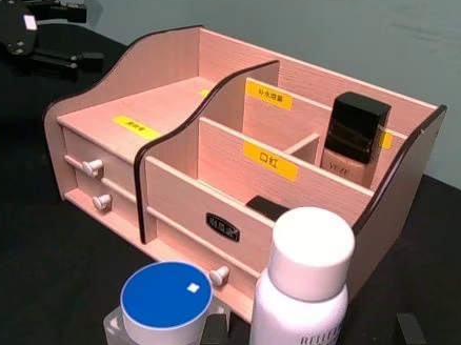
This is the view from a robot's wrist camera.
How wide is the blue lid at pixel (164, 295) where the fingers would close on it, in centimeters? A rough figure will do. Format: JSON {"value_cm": 5}
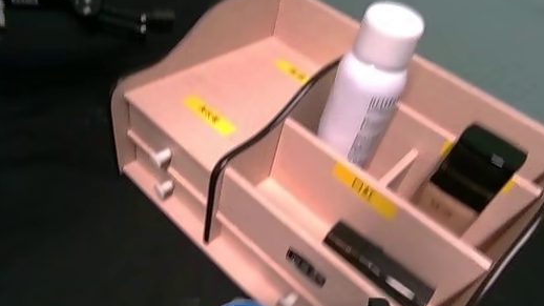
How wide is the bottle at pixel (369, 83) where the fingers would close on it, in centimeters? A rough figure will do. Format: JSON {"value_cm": 4}
